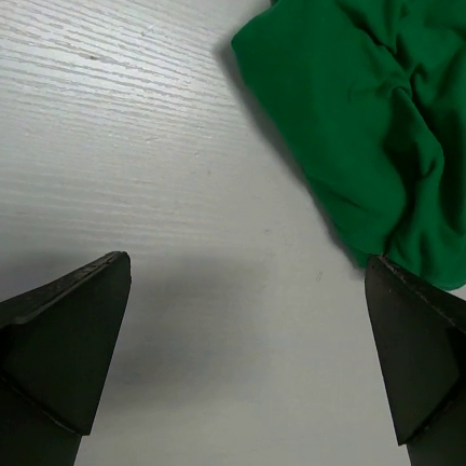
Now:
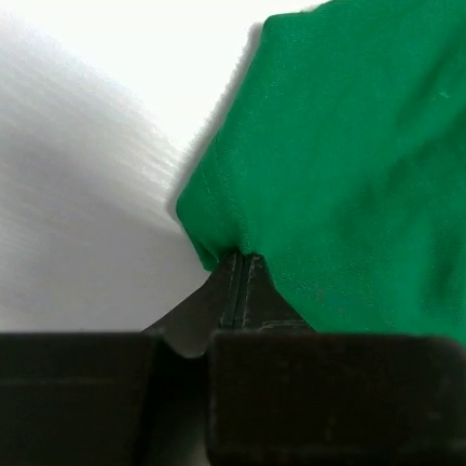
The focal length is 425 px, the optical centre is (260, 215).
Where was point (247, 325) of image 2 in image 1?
on the gripper
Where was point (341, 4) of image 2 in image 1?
out of view
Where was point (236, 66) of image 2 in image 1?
out of view
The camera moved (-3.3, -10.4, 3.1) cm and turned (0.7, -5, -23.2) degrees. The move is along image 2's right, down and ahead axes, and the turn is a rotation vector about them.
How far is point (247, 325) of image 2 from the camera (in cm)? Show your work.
Match in image 1: it moves with the camera, so can't triangulate
Depth by eye ≈ 8.4 cm
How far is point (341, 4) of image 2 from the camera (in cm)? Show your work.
Match in image 1: out of view, so can't triangulate
Depth by eye ≈ 13.7 cm
